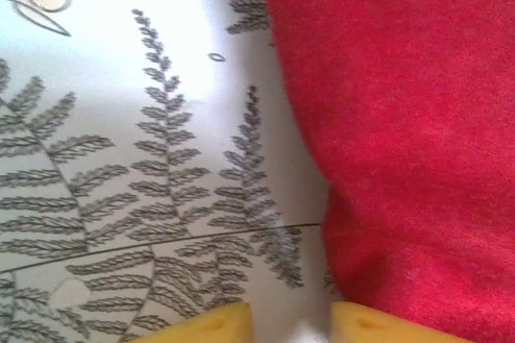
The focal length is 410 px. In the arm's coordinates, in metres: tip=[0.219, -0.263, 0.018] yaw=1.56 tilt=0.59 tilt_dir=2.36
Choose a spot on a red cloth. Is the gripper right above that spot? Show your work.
Red cloth: at (445, 46)
Going straight down, the gripper lands at: (284, 313)
Gap right in the image ≈ 0.029 m
Gap up in the image ≈ 0.061 m
Image right, in the arm's axes = (cos(yaw), sin(yaw)) = (cos(1.56), sin(1.56)) = (0.011, 1.000)
Image up, in the arm's axes = (-sin(yaw), cos(yaw)) = (-1.000, 0.011)
Move = gap right × image right + gap up × image up = 0.029 × (0.011, 1.000) + 0.061 × (-1.000, 0.011) = (-0.061, 0.030) m
Target = tip + move = (0.219, -0.263) + (-0.061, 0.030) = (0.158, -0.233) m
Length of the move = √((-0.061)² + 0.030²) = 0.068 m
Lined up (within 0.02 m)? 0.068 ≥ 0.02, so no
